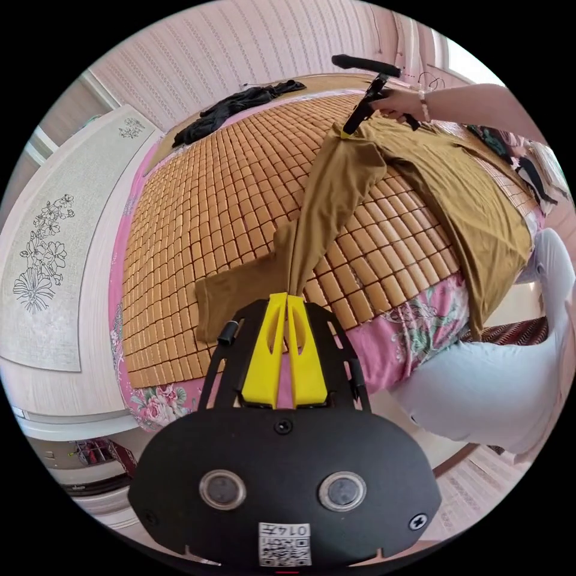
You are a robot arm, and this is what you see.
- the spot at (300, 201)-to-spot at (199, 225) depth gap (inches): 1.9
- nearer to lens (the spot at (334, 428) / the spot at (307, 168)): spot at (334, 428)
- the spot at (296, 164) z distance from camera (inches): 12.8
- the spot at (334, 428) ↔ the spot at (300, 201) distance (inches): 13.1
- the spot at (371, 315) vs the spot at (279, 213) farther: spot at (279, 213)
